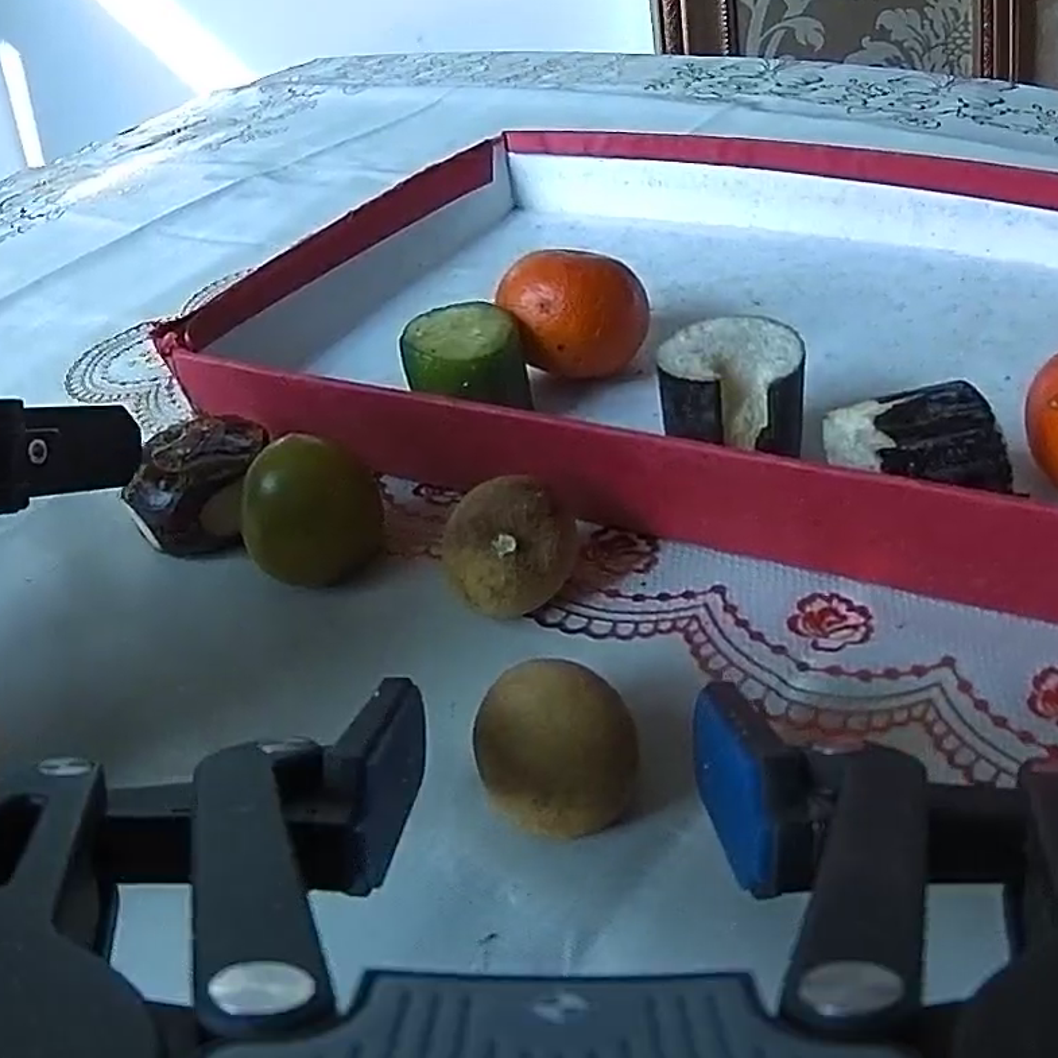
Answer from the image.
the green fruit located at (313, 506) physical width: 0.032 m
depth reading for the green fruit located at (313, 506): 0.218 m
width across the tan round fruit located at (553, 724): 0.026 m
range the tan round fruit located at (553, 724) to the green fruit located at (313, 506): 0.092 m
